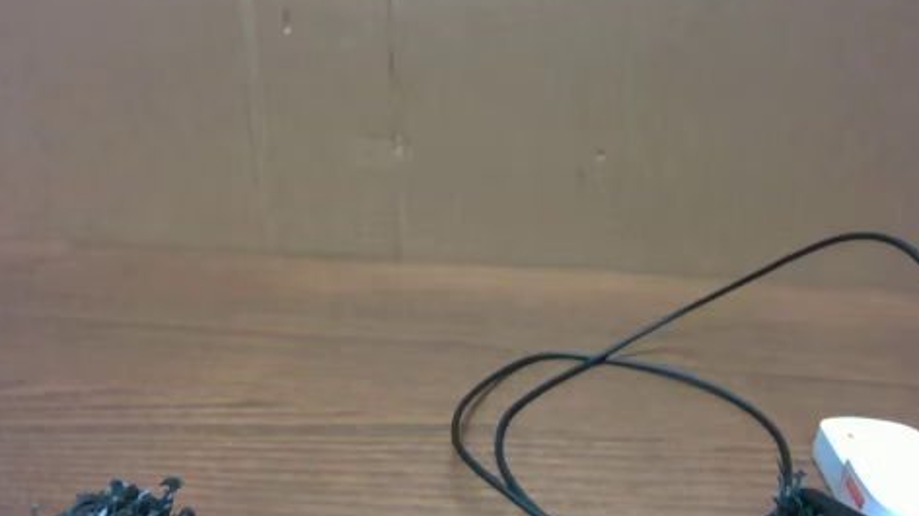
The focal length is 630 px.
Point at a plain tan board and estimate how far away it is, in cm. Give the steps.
Position in the image: (322, 88)
Edge pixels: (256, 105), (390, 93)
Apparent size = √((390 - 256)² + (105 - 93)²) = 135 px
True size ≈ 13.3 cm
Depth = focal length × true size / apparent size = 630 × 13.3 / 135 = 62.1 cm
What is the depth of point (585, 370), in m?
0.467
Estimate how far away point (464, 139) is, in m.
0.589
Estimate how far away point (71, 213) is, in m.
0.683
